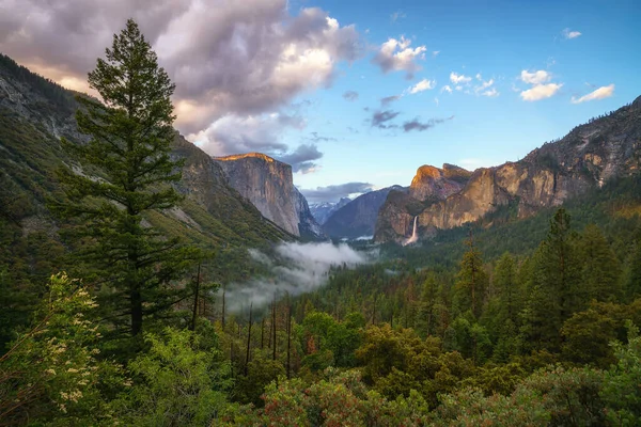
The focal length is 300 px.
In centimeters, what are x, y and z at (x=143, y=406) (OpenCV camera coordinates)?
(-659, 718, 1105)

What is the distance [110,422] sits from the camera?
7.80m

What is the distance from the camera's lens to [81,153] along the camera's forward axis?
12055 millimetres

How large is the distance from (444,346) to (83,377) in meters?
36.6

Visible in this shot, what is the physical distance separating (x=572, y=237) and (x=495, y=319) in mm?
14975

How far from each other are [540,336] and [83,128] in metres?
37.7

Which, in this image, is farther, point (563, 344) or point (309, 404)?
point (563, 344)

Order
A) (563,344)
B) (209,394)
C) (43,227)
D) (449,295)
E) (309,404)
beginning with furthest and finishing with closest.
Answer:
(43,227) → (449,295) → (563,344) → (209,394) → (309,404)

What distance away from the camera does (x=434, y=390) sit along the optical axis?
18.1 meters

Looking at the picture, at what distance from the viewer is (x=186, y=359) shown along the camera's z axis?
38.1 feet

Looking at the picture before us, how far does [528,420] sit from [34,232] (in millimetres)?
96995

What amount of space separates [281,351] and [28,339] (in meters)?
48.0

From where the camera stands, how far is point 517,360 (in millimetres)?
21953

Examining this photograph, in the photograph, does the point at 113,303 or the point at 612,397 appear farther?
the point at 113,303

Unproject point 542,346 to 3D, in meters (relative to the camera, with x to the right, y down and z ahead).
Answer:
(19.82, 11.89, 26.52)

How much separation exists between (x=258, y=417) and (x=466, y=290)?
40.3 m

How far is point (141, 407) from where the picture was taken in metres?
10.9

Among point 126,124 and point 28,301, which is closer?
point 126,124

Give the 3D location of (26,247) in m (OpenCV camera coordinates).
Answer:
(-63.24, 7.23, 63.72)

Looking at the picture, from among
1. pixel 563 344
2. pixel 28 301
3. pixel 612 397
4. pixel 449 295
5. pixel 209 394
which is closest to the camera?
pixel 612 397

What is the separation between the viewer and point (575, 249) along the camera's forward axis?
30156 mm

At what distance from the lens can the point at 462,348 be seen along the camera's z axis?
1474 inches

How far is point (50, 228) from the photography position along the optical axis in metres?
76.2
